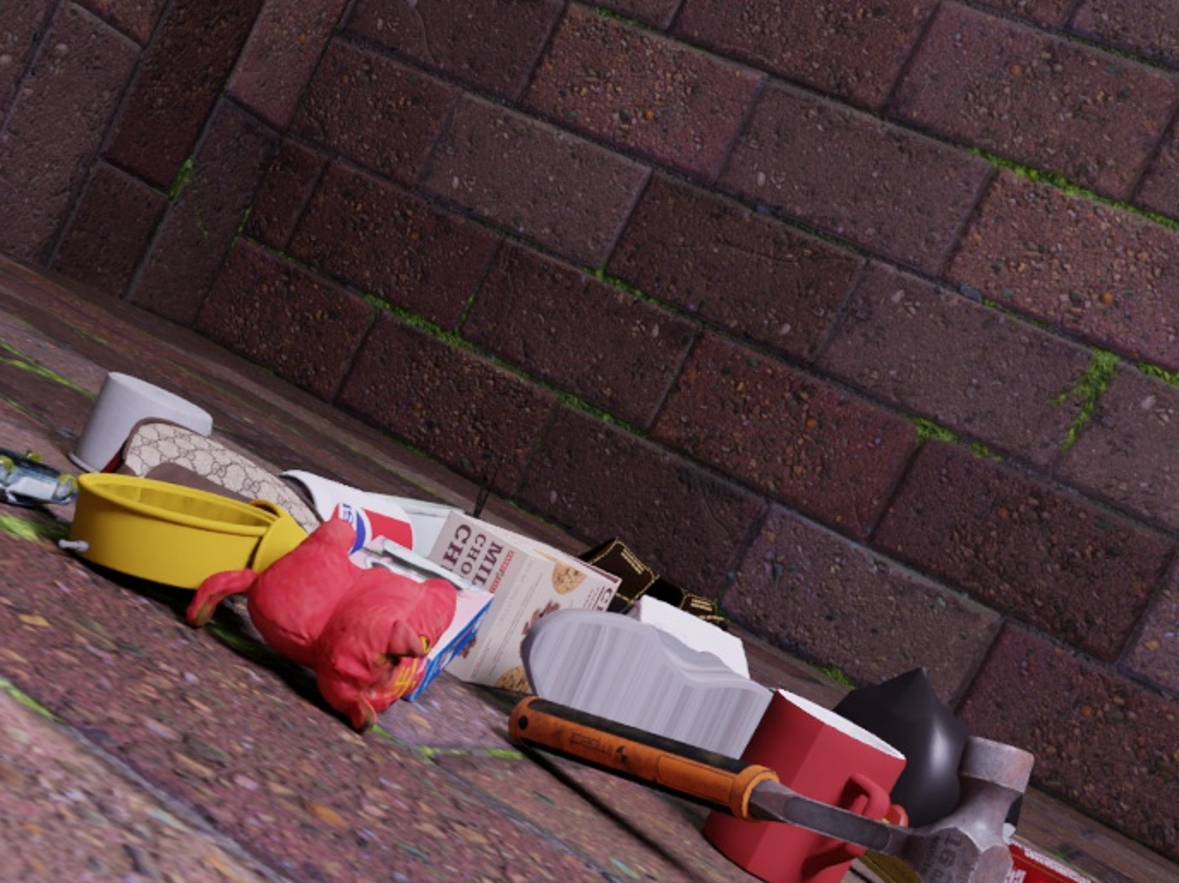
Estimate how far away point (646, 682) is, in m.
1.024
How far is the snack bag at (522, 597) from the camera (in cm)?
113.2
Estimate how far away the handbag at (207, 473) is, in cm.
99.4
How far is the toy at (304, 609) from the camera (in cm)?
78.9
